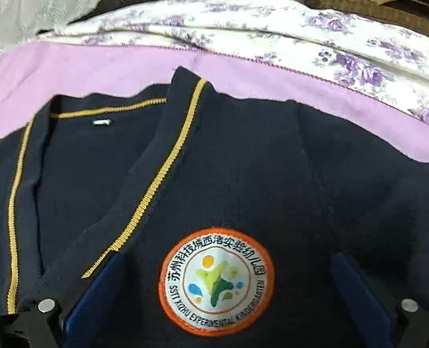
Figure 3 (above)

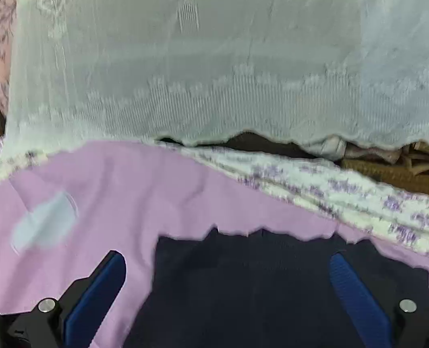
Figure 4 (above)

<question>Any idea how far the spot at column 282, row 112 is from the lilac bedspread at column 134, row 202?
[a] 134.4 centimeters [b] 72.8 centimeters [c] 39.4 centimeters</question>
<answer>c</answer>
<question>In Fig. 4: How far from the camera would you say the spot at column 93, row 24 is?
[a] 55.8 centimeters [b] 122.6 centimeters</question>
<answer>a</answer>
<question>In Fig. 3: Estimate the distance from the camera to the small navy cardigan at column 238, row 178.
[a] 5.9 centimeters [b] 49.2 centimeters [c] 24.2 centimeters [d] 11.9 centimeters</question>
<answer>d</answer>
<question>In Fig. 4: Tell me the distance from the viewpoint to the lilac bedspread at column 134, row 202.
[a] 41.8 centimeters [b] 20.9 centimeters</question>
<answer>a</answer>
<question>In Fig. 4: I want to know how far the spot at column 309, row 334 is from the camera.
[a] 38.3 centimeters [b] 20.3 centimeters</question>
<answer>b</answer>
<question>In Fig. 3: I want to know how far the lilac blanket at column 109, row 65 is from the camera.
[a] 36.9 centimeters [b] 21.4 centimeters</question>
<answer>b</answer>
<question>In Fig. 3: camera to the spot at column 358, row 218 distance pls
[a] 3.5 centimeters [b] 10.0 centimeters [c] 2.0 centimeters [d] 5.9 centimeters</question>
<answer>b</answer>
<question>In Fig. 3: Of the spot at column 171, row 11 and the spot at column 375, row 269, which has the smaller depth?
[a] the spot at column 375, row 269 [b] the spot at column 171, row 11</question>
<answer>a</answer>
